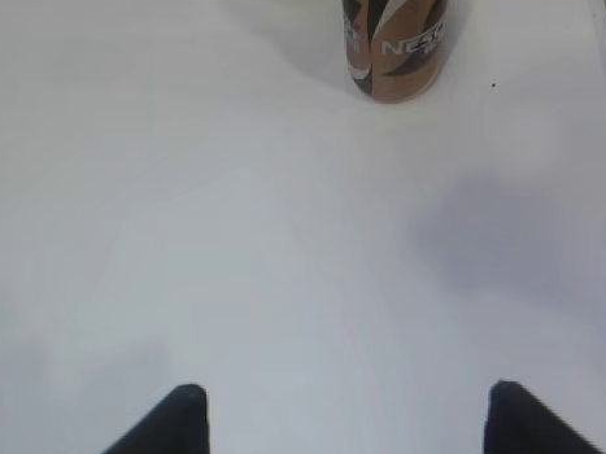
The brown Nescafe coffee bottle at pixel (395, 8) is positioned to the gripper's right.
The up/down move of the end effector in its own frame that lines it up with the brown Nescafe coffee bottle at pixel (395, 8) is 7.5 cm up.
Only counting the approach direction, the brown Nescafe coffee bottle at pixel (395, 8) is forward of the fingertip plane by 23.1 cm.
